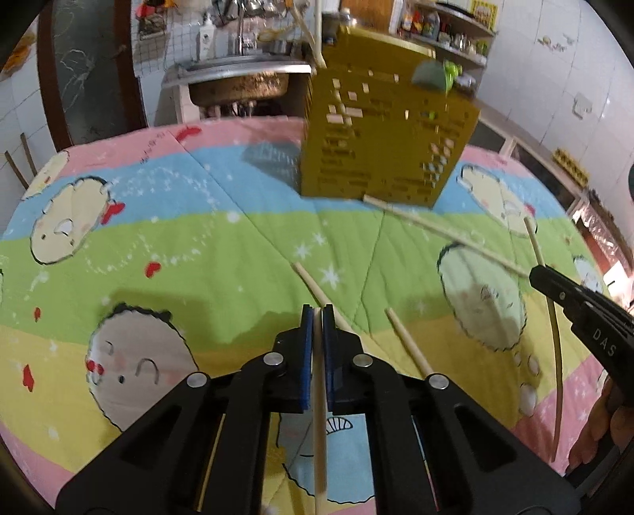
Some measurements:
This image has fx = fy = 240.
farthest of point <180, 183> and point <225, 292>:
point <180, 183>
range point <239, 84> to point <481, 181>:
90.4 cm
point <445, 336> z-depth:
15.5 cm
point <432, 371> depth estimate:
13.9 cm
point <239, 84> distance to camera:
76.2 cm
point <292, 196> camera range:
22.7 cm
